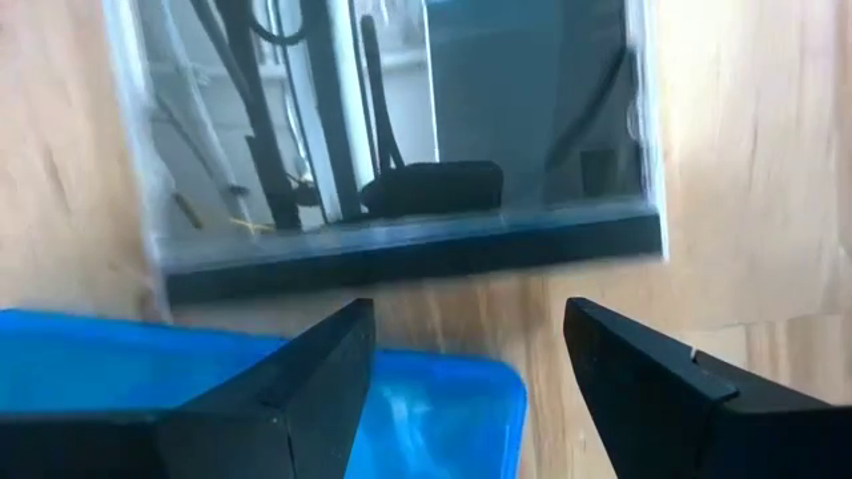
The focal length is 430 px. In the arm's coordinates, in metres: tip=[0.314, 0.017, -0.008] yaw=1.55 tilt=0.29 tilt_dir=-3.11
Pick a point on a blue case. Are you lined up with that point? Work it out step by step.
Blue case: pixel (200, 366)
Where the gripper would land: (474, 308)
Offset right in the image: about -0.072 m
Offset up in the image: about -0.014 m
Image right, in the arm's axes = (cos(yaw), sin(yaw)) = (cos(1.55), sin(1.55)) = (0.021, 1.000)
Image up, in the arm's axes = (-sin(yaw), cos(yaw)) = (-1.000, 0.021)
Move = offset right * image right + offset up * image up = -0.072 * (0.021, 1.000) + (-0.014) * (-1.000, 0.021) = (0.012, -0.072) m
Target = tip + move = (0.314, 0.017) + (0.012, -0.072) = (0.326, -0.055) m
Distance to move = sqrt(0.012^2 + (-0.072)^2) = 0.073 m
Lined up (within 0.02 m)? 0.073 >= 0.02, so no
